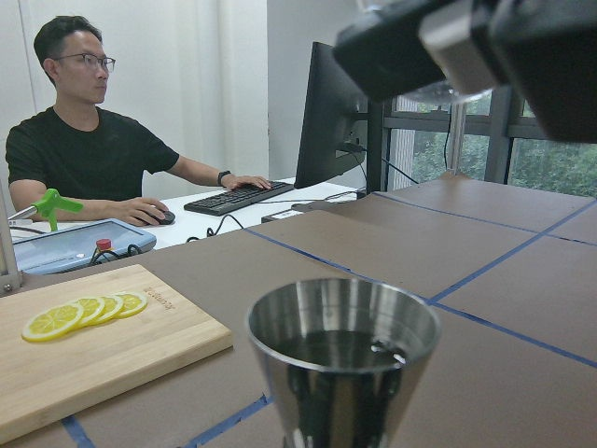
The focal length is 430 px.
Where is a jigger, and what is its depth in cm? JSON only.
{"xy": [345, 345], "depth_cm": 16.3}
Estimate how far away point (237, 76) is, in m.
2.459
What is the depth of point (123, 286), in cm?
54.3
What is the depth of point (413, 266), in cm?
65.8
